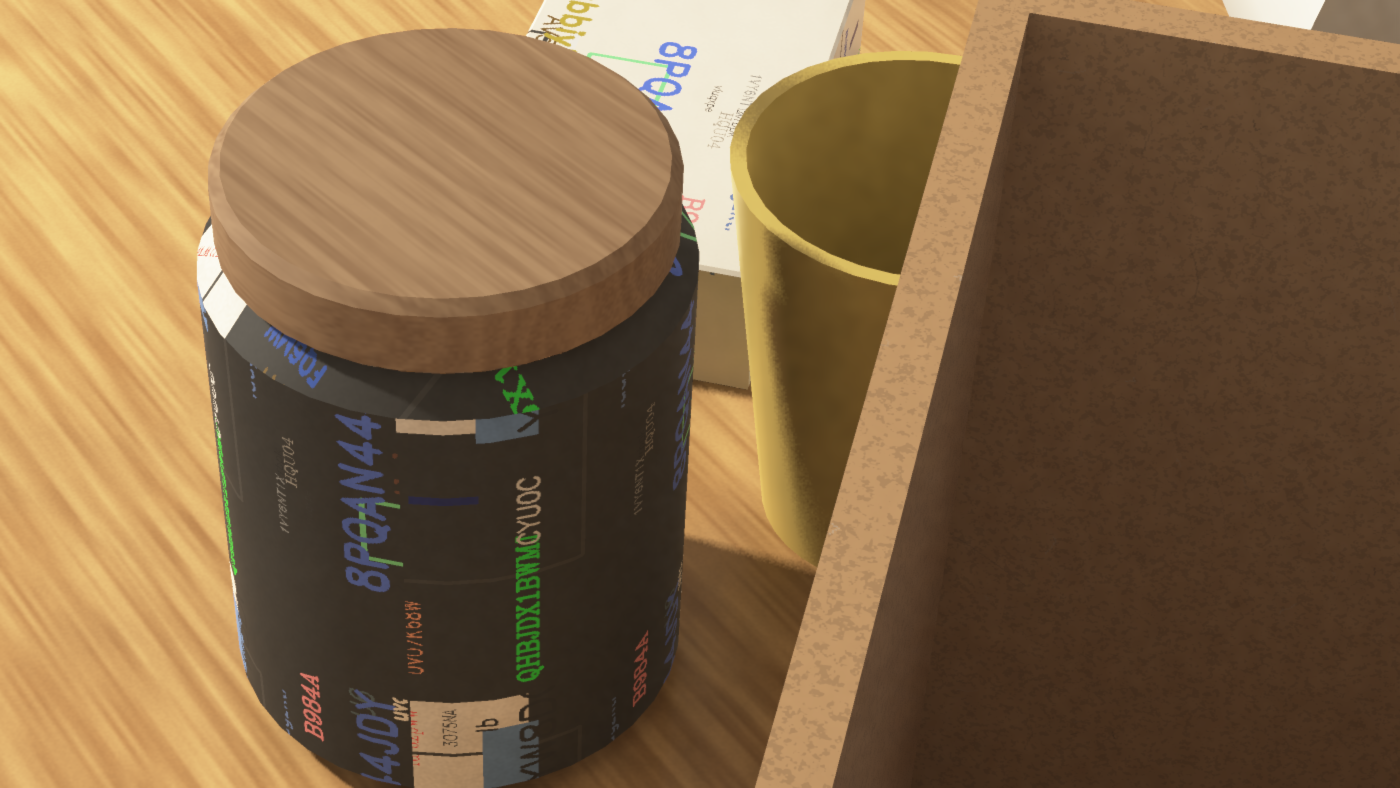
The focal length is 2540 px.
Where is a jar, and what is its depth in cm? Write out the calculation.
Location: (451, 401)
Edges: (212, 407), (690, 407)
Span in the image = 690 − 212 = 478 px
True span ≈ 7.9 cm
Distance = focal length × true span / span in the image = 2540 × 7.9 / 478 = 42.0 cm
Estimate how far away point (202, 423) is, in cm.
52.3
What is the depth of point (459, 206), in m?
0.396
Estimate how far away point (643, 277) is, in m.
0.396
